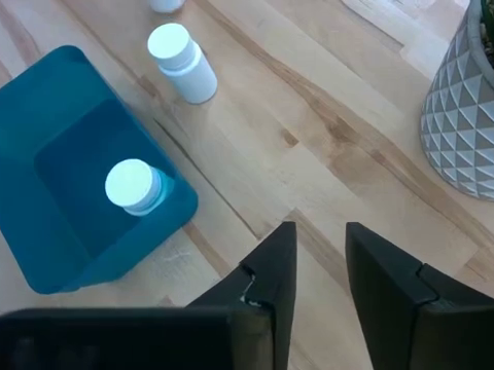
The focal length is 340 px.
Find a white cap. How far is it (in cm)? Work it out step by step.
Position in the image: (170, 44)
Edges: (159, 27), (183, 65)
Apparent span = √((183 - 159)² + (65 - 27)²) = 45 px
Real span ≈ 3.8 cm
Depth = focal length × real span / apparent span = 340 × 3.8 / 45 = 28.7 cm
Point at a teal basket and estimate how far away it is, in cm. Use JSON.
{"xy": [56, 130], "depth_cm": 33.4}
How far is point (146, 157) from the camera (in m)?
0.320
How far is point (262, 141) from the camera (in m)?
0.315
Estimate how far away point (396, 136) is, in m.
0.302
